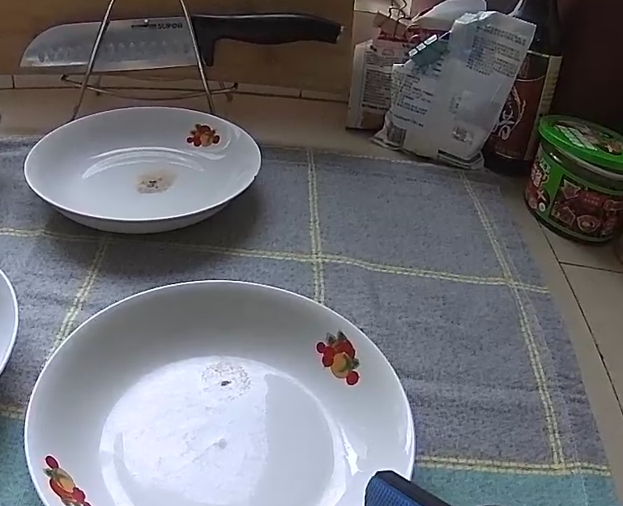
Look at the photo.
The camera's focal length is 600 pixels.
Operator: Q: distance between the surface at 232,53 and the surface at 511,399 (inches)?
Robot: 14.5 inches
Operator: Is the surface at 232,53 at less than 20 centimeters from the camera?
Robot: Nope
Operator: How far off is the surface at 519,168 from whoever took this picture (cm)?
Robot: 56.5 centimeters
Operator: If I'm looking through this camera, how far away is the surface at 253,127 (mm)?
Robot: 570 millimeters
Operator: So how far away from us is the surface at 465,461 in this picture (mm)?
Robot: 298 millimeters
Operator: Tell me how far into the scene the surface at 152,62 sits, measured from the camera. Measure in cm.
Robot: 51.4 centimeters
